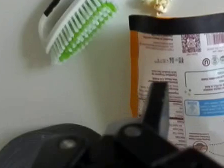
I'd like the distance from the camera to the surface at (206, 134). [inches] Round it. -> 14 inches.
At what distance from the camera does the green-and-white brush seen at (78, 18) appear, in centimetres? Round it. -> 41 centimetres.
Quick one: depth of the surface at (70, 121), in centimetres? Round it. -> 46 centimetres.
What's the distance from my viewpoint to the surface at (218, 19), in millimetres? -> 323 millimetres.
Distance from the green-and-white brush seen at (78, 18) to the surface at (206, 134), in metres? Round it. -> 0.18 metres.
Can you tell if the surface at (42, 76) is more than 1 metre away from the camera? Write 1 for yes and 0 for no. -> 0
